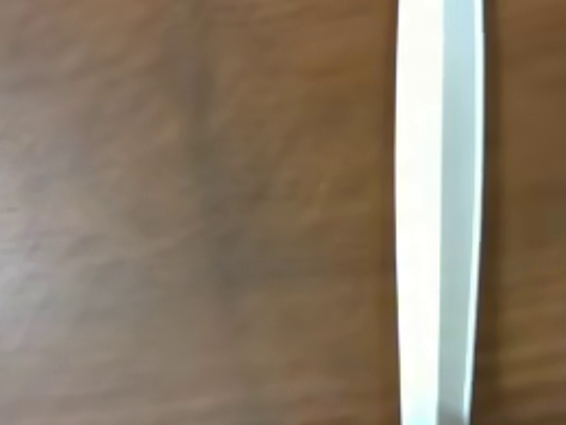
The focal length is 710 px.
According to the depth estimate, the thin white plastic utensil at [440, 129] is 3.6 inches from the camera.
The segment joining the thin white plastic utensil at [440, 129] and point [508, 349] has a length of 1.2 inches.
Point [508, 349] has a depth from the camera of 3.6 inches.
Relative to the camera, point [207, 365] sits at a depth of 4.1 inches.
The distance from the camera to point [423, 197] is 3.7 inches.
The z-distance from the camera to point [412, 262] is 3.7 inches.
